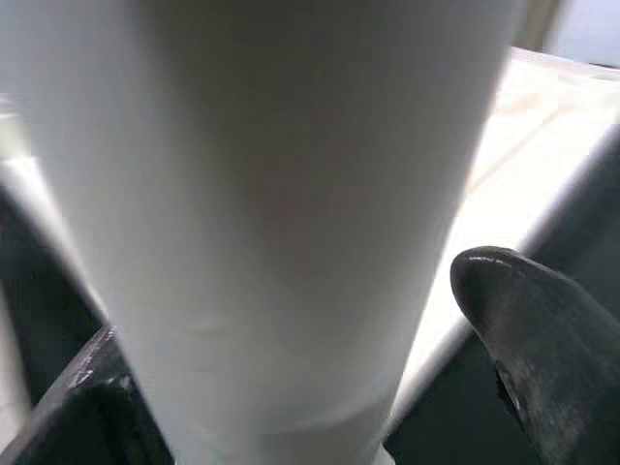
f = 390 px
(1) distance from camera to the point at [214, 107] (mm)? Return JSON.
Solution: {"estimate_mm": 91}
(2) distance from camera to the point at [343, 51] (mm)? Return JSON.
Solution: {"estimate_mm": 86}
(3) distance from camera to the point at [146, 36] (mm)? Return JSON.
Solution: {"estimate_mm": 85}
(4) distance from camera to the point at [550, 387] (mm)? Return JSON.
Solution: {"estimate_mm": 64}
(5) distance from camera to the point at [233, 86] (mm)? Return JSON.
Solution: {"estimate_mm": 88}
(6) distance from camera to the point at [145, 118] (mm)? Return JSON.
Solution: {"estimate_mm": 94}
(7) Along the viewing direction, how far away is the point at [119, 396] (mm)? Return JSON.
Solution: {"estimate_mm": 62}
